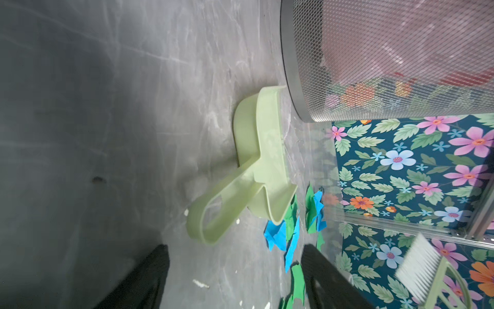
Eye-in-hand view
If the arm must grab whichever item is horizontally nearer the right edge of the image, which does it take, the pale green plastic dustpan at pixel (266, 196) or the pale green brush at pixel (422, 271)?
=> The pale green brush
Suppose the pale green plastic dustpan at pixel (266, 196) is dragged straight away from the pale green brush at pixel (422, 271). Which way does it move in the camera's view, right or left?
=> Left
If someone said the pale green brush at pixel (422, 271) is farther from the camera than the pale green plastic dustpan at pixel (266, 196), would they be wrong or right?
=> Right
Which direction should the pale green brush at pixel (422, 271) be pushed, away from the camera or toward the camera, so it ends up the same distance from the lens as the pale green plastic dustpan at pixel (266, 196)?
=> Toward the camera
